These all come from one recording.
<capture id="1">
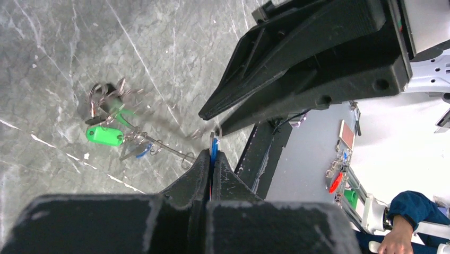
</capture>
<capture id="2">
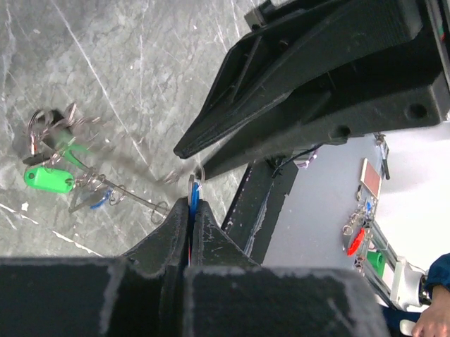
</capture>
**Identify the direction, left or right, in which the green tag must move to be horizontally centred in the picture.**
right

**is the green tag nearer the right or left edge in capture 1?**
left

